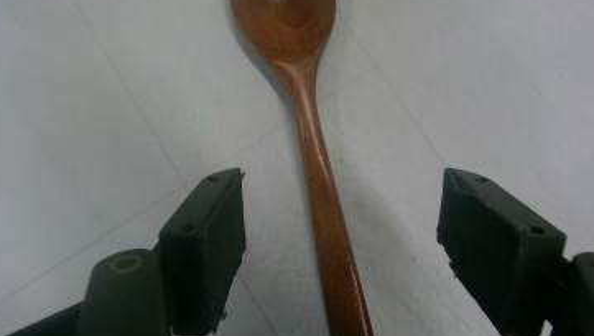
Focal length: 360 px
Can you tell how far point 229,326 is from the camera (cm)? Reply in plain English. From the viewpoint of this photo, point 229,326 is 13.9cm away.
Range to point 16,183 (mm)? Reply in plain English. The estimated depth of point 16,183 from the camera is 148mm.
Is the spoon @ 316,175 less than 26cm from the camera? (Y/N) Y
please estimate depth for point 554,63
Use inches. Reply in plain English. Looking through the camera, point 554,63 is about 5.8in away.
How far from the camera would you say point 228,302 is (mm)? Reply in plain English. From where the picture was taken, point 228,302 is about 140mm away.
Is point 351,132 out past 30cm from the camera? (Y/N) N
